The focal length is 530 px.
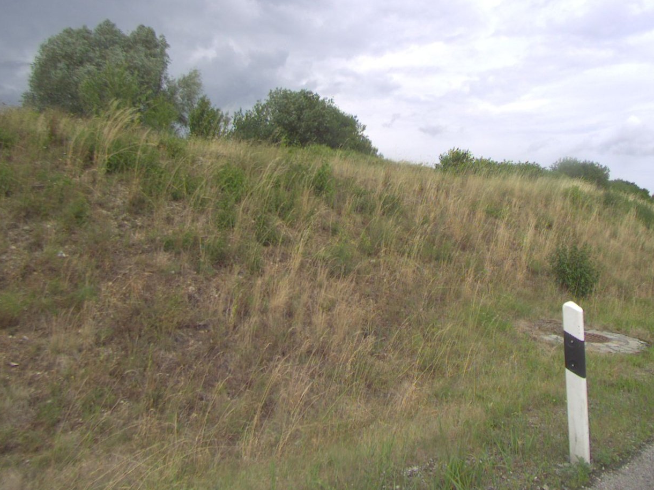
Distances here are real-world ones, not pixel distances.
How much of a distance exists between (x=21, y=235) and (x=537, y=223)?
12682 millimetres

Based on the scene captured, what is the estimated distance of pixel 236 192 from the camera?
8547 mm

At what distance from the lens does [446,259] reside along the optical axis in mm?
10148

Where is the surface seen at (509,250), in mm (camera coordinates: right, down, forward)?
(4161, 115, 11896)

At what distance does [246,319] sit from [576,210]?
15.8 m

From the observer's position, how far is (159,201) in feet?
24.3

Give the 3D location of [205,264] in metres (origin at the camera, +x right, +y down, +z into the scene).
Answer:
(-1.53, 0.23, 6.82)

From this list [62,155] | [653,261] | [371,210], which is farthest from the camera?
[653,261]

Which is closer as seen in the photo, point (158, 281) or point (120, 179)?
point (158, 281)

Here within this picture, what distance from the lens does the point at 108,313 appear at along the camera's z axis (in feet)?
18.9

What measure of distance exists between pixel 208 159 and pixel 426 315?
14.3 ft

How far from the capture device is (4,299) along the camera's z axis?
17.3 feet

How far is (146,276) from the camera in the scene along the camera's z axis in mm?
6195

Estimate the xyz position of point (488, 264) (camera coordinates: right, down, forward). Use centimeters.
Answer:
(316, 36, 1025)

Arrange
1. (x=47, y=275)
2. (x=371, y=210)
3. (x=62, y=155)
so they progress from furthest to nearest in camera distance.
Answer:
(x=371, y=210) > (x=62, y=155) > (x=47, y=275)

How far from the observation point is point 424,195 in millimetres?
12703

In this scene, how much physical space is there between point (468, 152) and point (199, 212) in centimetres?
4255

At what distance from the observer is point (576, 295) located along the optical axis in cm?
1095

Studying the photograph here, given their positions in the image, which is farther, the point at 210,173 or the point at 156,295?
the point at 210,173

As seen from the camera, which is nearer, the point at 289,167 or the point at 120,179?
the point at 120,179

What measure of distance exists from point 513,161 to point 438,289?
36972 mm

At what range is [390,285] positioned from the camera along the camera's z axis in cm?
832

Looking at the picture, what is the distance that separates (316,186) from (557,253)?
5.83 metres
